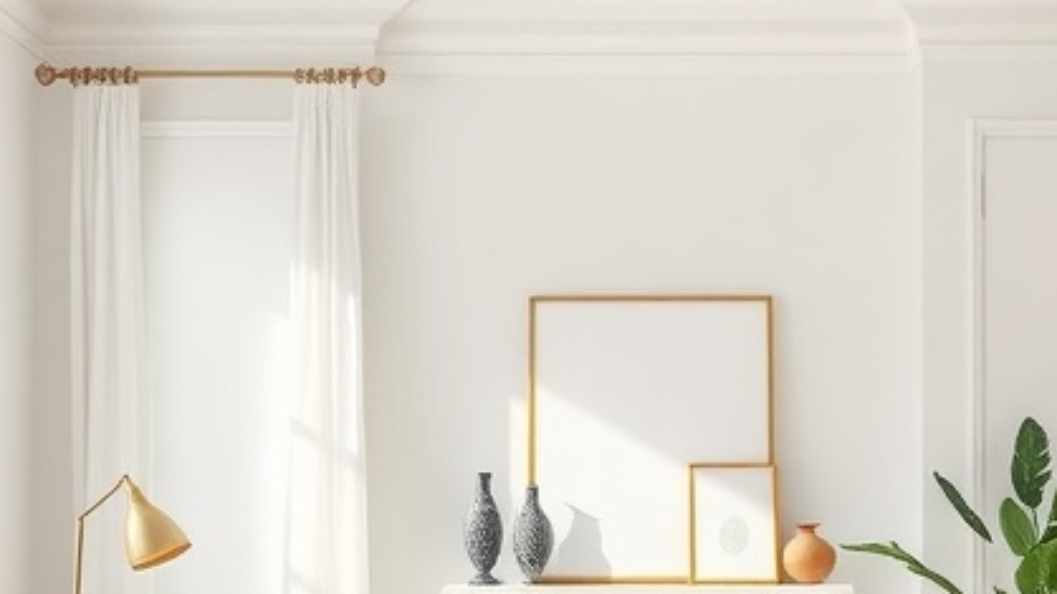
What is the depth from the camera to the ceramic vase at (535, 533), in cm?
591.8
